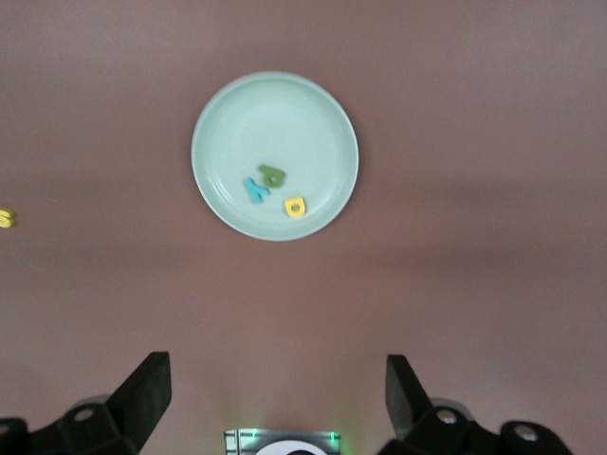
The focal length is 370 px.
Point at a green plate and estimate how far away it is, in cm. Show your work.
Position in the image: (277, 120)
Opposite edges: (275, 72), (275, 240)
Apparent size = 240 − 72 = 168 px
True size ≈ 20.0 cm
Distance = focal length × true size ÷ apparent size = 370 × 20.0 ÷ 168 = 44.0 cm
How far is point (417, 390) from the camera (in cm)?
11.9
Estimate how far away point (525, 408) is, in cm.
58.6
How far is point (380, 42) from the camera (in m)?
0.411
